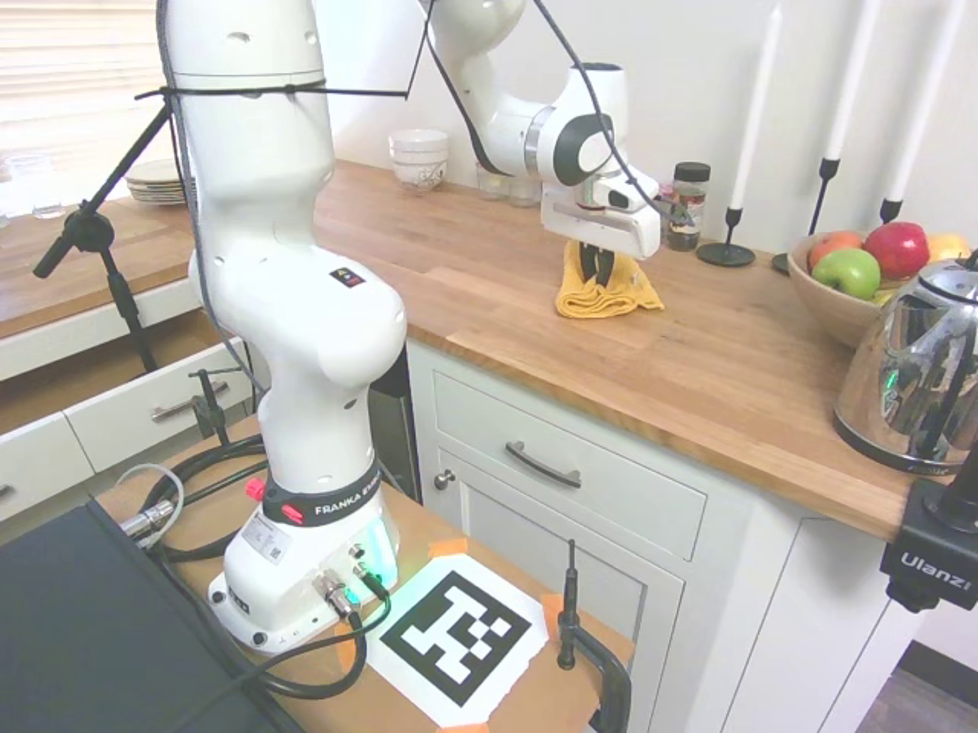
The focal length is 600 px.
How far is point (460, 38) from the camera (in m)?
0.590
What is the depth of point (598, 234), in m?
0.891
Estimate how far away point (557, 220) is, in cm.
93.6
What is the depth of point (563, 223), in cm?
93.0
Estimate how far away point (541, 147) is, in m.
0.728
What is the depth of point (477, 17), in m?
0.560
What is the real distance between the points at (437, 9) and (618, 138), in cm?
31.7
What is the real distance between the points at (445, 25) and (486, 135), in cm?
20.5
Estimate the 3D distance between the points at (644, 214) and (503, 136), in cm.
22.0
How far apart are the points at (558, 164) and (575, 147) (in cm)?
2.7
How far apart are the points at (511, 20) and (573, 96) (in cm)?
17.7
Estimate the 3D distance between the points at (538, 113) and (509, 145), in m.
0.052
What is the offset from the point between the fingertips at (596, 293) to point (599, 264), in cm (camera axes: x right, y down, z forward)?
-0.5, -3.9, -5.3
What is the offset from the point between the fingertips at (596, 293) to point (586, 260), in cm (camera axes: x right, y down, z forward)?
-2.4, -4.9, -3.7
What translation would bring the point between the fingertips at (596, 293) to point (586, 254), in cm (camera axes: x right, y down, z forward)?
-2.5, -5.7, -4.4
